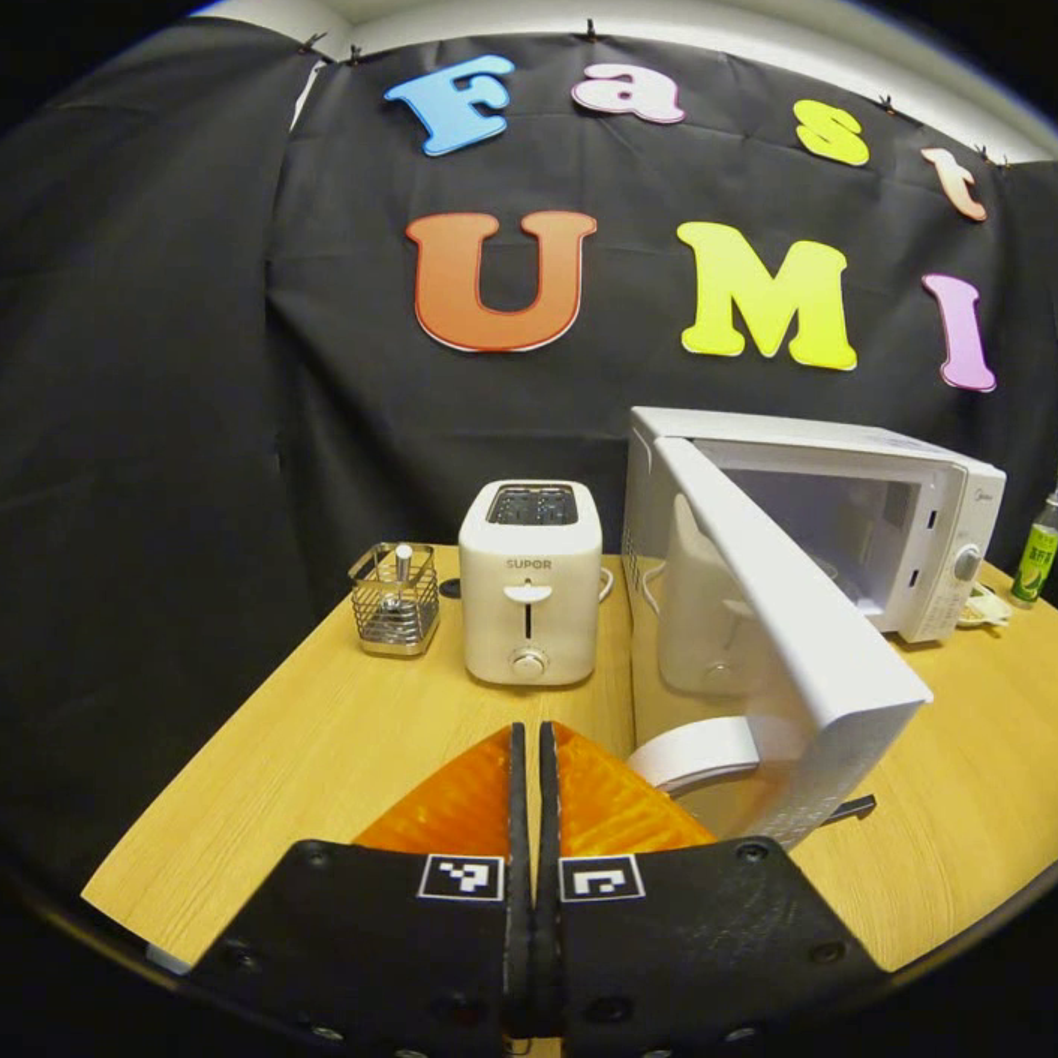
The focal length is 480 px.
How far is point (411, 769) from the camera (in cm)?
31.1
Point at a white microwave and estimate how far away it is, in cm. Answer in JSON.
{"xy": [940, 498], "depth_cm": 38.6}
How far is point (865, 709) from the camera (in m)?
0.08
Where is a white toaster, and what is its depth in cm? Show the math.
Position in the image: (531, 580)
Endpoints: (459, 583), (609, 583)
Size in pixels = 609 - 459 = 150 px
Actual size ≈ 12.6 cm
Depth = focal length × actual size / size in pixels = 480 × 12.6 / 150 = 40.3 cm
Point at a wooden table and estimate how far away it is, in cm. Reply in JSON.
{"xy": [312, 757], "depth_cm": 31.0}
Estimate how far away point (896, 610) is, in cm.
44.8
